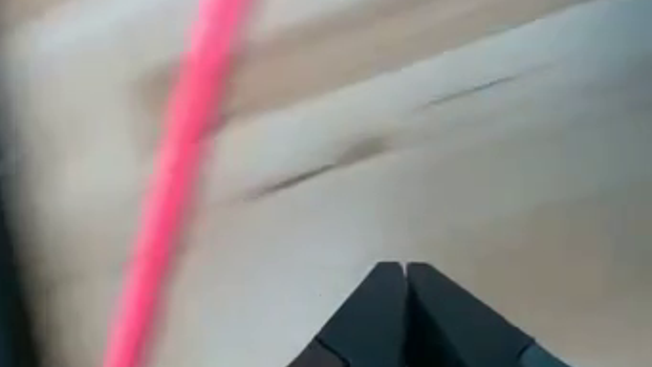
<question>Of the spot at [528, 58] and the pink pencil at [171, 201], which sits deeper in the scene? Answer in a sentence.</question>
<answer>It's the pink pencil at [171, 201].</answer>
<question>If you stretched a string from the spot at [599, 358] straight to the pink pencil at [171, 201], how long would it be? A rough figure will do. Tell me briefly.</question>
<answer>roughly 0.12 m</answer>
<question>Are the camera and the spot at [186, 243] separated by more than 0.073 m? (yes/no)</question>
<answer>yes</answer>
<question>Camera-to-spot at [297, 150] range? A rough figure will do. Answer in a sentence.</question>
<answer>The spot at [297, 150] sits about 0.17 m away.</answer>
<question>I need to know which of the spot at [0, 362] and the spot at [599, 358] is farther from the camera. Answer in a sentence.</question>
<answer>The spot at [0, 362] is deeper.</answer>
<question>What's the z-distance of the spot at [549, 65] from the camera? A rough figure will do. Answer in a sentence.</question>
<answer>It's 0.14 m away.</answer>
